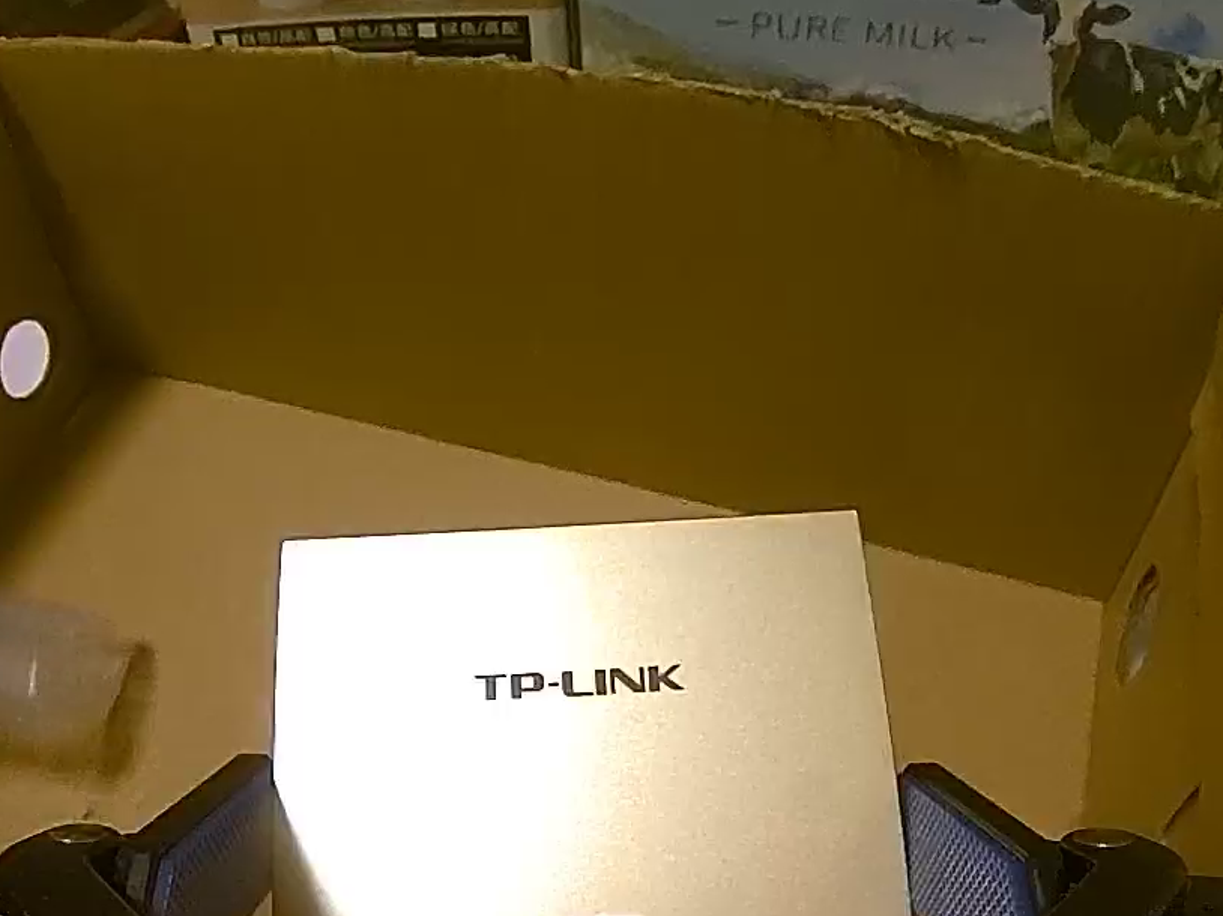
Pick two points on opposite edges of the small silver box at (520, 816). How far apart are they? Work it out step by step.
Actual size ≈ 7.5 cm
Edge pixels: (281, 816), (897, 816)
Size in the image = 897 - 281 = 616 px
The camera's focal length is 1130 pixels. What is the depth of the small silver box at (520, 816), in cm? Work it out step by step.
Distance = focal length × actual size / size in the image = 1130 × 7.5 / 616 = 13.8 cm
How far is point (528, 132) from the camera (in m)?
0.235
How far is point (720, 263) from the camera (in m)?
0.245
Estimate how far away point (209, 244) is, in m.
0.295
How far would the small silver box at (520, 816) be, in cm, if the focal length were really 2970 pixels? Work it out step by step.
Distance = focal length × actual size / size in the image = 2970 × 7.5 / 616 = 36.2 cm
